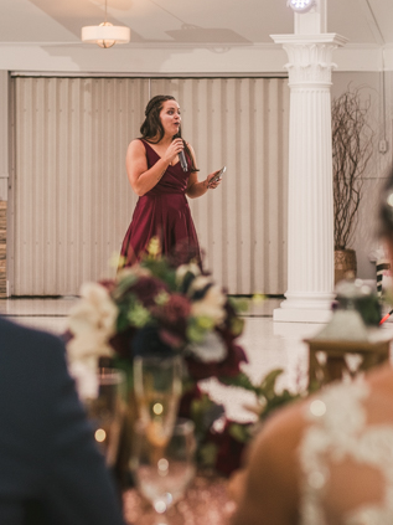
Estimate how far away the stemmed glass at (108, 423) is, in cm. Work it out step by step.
Edge pixels: (123, 373), (107, 467)
Real span ≈ 15.5 cm
Apparent span = √((123 − 107)² + (467 − 373)²) = 95 px
Focal length ≈ 950 px
Distance from the camera = focal length × real span / apparent span = 950 × 15.5 / 95 = 155.0 cm
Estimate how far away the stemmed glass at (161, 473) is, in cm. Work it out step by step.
Edge pixels: (194, 427), (137, 485)
Real span ≈ 12.2 cm
Apparent span = √((194 − 137)² + (485 − 427)²) = 81 px
Distance from the camera = focal length × real span / apparent span = 950 × 12.2 / 81 = 143.1 cm
